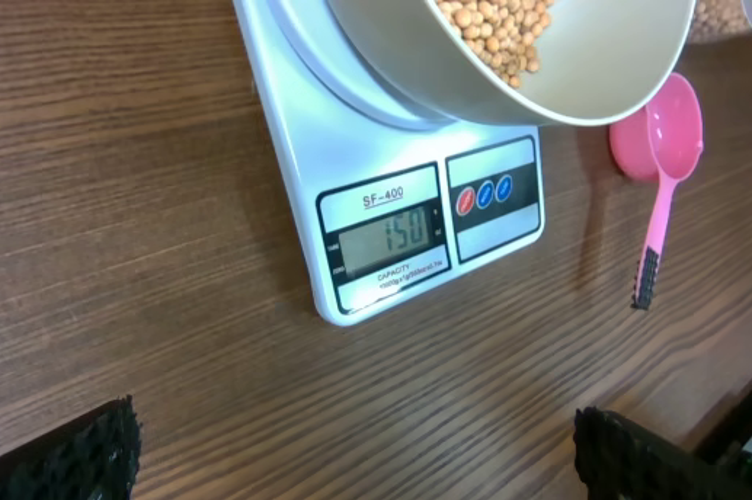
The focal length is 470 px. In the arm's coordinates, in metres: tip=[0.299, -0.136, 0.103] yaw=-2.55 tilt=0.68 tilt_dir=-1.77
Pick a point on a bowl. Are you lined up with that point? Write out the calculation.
Bowl: at (611, 41)
Where the gripper would land if lowered vertically: (227, 341)
Error right in the image ≈ 0.143 m
Error up in the image ≈ 0.130 m
Image right, in the arm's axes = (cos(yaw), sin(yaw)) = (cos(-2.55), sin(-2.55)) = (-0.830, -0.558)
Image up, in the arm's axes = (-sin(yaw), cos(yaw)) = (0.558, -0.830)
Move = error right × image right + error up × image up = 0.143 × (-0.830, -0.558) + 0.130 × (0.558, -0.830) = (-0.046, -0.188) m
New position = tip + move = (0.299, -0.136) + (-0.046, -0.188) = (0.253, -0.324) m
Length of the move = √((-0.046)² + (-0.188)²) = 0.194 m
Lined up (within 0.02 m)? 0.194 ≥ 0.02, so no
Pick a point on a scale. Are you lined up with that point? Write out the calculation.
Scale: at (415, 182)
Where the gripper would land if lowered vertically: (227, 341)
Error right in the image ≈ 0.079 m
Error up in the image ≈ 0.071 m
Image right, in the arm's axes = (cos(yaw), sin(yaw)) = (cos(-2.55), sin(-2.55)) = (-0.830, -0.558)
Image up, in the arm's axes = (-sin(yaw), cos(yaw)) = (0.558, -0.830)
Move = error right × image right + error up × image up = 0.079 × (-0.830, -0.558) + 0.071 × (0.558, -0.830) = (-0.026, -0.103) m
New position = tip + move = (0.299, -0.136) + (-0.026, -0.103) = (0.273, -0.239) m
Length of the move = √((-0.026)² + (-0.103)²) = 0.106 m
Lined up (within 0.02 m)? 0.106 ≥ 0.02, so no
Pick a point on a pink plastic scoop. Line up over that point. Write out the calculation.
Pink plastic scoop: at (656, 138)
Where the gripper would land if lowered vertically: (227, 341)
Error right in the image ≈ 0.289 m
Error up in the image ≈ 0.123 m
Image right, in the arm's axes = (cos(yaw), sin(yaw)) = (cos(-2.55), sin(-2.55)) = (-0.830, -0.558)
Image up, in the arm's axes = (-sin(yaw), cos(yaw)) = (0.558, -0.830)
Move = error right × image right + error up × image up = 0.289 × (-0.830, -0.558) + 0.123 × (0.558, -0.830) = (-0.171, -0.263) m
New position = tip + move = (0.299, -0.136) + (-0.171, -0.263) = (0.128, -0.399) m
Length of the move = √((-0.171)² + (-0.263)²) = 0.314 m
Lined up to begin with (within 0.02 m)? 0.314 ≥ 0.02, so no
